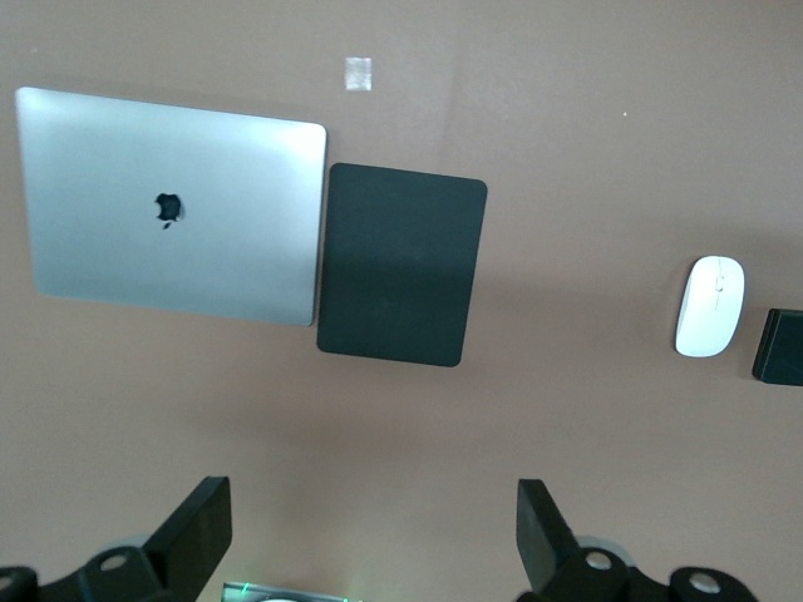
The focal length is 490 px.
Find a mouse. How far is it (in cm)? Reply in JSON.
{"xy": [709, 307], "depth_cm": 50.6}
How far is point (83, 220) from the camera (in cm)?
50.4
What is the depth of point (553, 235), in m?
0.508
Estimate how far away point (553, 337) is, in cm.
53.9
